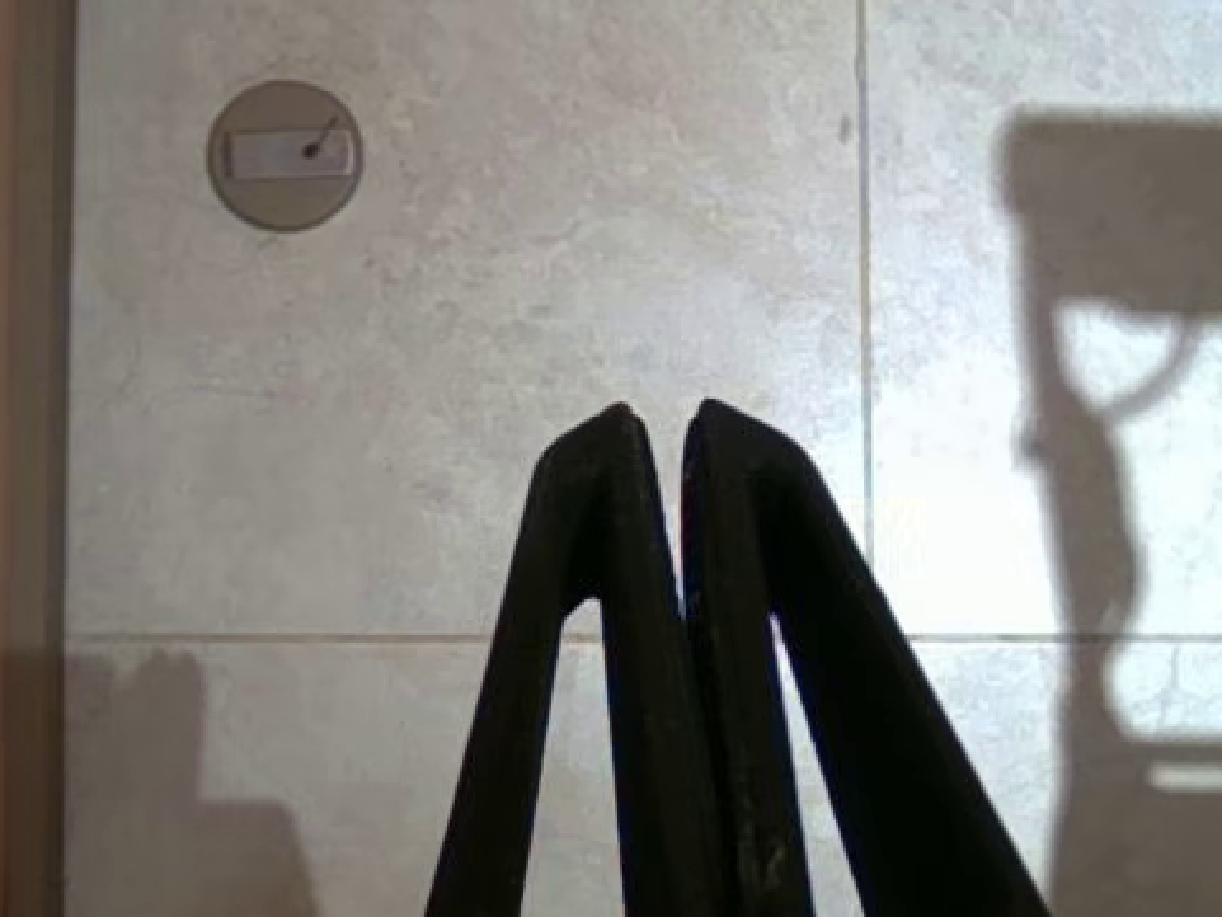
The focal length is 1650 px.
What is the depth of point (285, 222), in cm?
62.8
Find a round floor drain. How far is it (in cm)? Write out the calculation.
Pixel: (285, 133)
Endpoints: (209, 156), (362, 156)
Size in the image = 362 − 209 = 153 px
Actual size ≈ 5.8 cm
Distance from the camera = focal length × actual size ÷ size in the image = 1650 × 5.8 ÷ 153 = 62.5 cm
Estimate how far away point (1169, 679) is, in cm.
61.6
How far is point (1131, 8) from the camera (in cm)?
63.4
